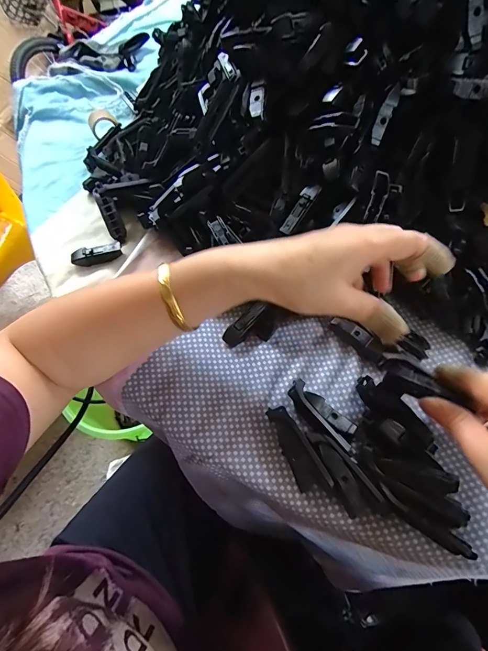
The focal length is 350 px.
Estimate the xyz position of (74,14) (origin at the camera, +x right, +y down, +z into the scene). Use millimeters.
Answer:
(-839, -1534, 1745)

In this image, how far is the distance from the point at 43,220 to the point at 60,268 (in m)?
0.091

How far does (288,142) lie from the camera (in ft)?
1.041

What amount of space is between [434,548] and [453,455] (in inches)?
2.69

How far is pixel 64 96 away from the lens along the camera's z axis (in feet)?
1.713

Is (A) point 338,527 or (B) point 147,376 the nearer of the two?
(A) point 338,527

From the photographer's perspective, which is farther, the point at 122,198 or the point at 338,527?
the point at 122,198

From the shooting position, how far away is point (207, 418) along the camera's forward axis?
0.962 feet

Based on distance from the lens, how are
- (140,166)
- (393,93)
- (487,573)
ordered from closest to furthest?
(487,573) → (393,93) → (140,166)

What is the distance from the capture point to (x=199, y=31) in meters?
0.387

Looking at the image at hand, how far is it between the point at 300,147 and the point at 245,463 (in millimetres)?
273

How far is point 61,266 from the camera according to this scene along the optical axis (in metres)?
0.378

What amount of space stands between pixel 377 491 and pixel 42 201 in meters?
0.474

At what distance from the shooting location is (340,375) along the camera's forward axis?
1.010 feet

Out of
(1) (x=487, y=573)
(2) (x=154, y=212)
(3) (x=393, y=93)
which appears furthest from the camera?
(2) (x=154, y=212)

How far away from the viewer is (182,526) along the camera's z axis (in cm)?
49.0

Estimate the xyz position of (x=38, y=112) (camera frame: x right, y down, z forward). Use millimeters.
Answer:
(-300, -311, 517)

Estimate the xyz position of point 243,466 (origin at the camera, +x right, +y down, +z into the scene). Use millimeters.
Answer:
(0, 109, 275)

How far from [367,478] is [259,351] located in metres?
0.132

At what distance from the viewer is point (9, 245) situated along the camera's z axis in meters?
0.982

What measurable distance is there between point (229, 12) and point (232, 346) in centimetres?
33.8

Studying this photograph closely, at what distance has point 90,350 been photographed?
0.267 meters

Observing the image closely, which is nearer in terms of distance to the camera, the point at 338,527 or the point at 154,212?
the point at 338,527
